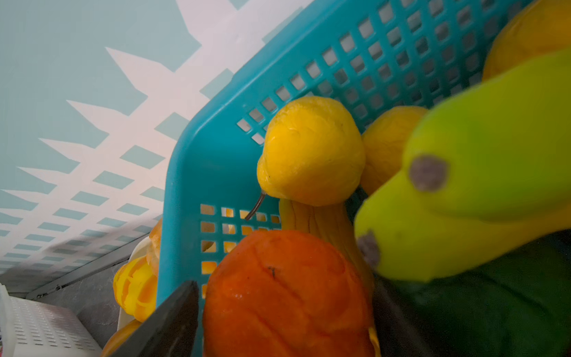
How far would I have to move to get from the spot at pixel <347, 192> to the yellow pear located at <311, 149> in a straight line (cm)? About 3.1 centimetres
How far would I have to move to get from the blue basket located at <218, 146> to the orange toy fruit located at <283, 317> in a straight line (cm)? About 10.9 centimetres
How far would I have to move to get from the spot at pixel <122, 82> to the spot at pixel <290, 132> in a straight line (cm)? About 13.1 centimetres
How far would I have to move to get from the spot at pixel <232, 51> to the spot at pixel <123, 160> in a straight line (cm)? About 16.5 centimetres
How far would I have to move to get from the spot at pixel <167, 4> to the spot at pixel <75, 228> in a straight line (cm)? About 37.7 centimetres
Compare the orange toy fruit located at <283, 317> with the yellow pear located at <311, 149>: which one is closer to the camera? The orange toy fruit
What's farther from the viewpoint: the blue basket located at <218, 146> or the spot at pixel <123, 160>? The spot at pixel <123, 160>
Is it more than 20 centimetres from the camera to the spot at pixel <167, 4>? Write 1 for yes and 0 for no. 0
